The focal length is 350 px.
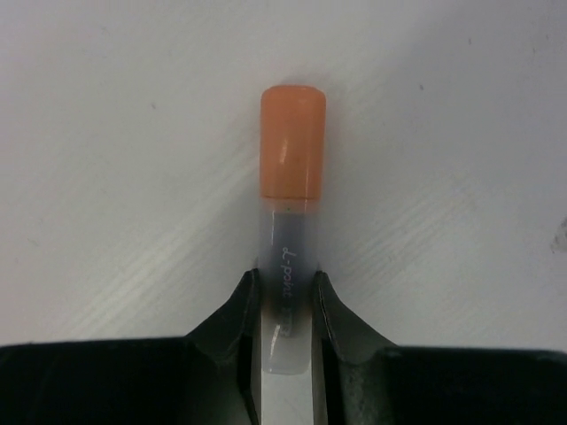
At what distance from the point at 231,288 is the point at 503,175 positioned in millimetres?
124

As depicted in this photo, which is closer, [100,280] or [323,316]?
[323,316]

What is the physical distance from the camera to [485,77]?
13.5cm

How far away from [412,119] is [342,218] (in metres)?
0.05

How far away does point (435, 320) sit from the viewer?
0.15m

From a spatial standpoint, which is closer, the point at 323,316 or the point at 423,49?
the point at 323,316

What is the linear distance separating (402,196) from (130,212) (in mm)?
115

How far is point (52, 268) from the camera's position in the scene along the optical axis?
0.15m

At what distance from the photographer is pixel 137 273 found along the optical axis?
15.3 centimetres

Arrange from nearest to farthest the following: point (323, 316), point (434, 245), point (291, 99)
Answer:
point (323, 316) → point (291, 99) → point (434, 245)

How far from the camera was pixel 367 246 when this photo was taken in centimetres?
14.9

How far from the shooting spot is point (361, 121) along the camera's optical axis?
139mm

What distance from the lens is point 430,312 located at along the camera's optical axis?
0.505 ft

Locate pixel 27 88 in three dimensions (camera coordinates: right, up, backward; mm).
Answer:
(-107, 52, -140)

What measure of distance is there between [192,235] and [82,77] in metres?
0.08

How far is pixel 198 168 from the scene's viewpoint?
14.4cm

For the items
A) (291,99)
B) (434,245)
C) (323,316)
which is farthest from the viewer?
(434,245)

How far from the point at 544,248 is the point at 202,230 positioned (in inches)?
5.77

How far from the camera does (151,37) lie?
0.14 meters

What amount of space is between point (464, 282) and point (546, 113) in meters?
0.08

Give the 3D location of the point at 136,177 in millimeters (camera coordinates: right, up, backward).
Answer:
(-64, 17, -145)

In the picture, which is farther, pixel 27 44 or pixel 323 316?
pixel 27 44

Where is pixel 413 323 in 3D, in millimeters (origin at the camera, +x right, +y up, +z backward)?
(55, -47, -155)
